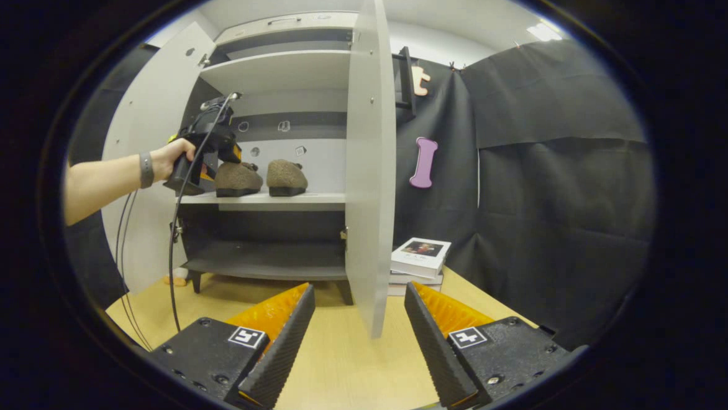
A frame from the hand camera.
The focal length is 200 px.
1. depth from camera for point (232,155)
about 338 millimeters
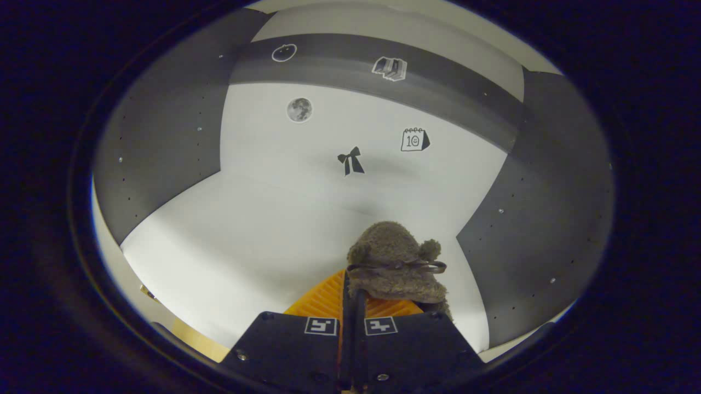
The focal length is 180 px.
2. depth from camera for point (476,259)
about 209 millimeters
